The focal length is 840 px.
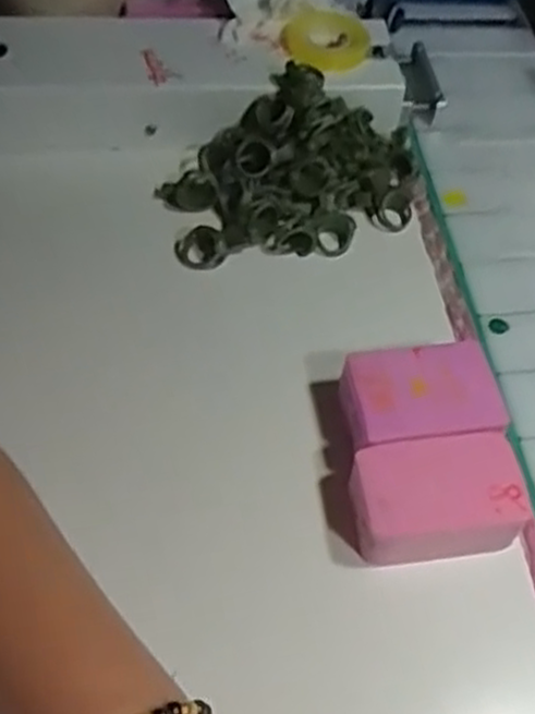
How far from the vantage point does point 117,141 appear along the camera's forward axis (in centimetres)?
50.0

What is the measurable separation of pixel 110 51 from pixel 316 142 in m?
0.131

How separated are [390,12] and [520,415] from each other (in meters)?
0.307

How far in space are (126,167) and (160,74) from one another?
5.9 cm

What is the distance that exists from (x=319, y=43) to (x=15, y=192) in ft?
0.654

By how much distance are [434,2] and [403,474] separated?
410 millimetres

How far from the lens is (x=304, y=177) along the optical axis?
465 millimetres

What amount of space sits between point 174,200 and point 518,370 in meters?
0.213

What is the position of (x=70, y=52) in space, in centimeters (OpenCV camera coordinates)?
(-11.3, -17.4, 49.1)

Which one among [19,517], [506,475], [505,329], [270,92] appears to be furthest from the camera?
[270,92]

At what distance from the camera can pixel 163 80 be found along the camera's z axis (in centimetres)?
48.0

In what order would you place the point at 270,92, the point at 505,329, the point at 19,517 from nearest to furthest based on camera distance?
the point at 19,517 < the point at 505,329 < the point at 270,92

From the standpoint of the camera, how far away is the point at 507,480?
35.7 centimetres

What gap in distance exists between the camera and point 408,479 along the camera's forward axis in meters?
0.359

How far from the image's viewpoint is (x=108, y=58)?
49.2 cm

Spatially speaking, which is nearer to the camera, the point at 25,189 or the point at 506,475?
the point at 506,475

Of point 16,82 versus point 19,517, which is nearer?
point 19,517

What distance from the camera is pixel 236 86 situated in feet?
1.600

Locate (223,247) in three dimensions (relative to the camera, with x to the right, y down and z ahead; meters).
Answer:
(-0.023, -0.058, 0.450)

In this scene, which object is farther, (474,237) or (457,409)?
(474,237)

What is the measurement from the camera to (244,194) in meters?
0.464

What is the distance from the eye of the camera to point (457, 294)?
17.73 inches

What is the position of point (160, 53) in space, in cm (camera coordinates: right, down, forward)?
(-6.2, -17.7, 49.8)
